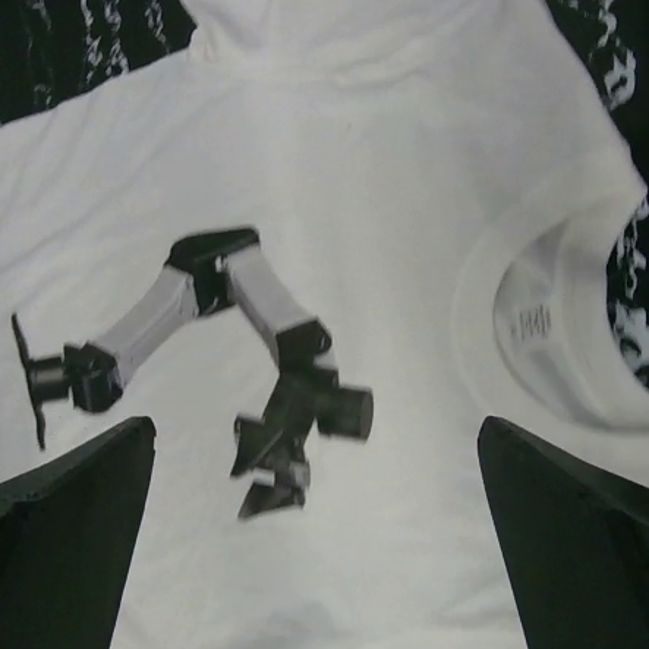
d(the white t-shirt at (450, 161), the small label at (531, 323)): 112 millimetres
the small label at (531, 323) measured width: 25 millimetres
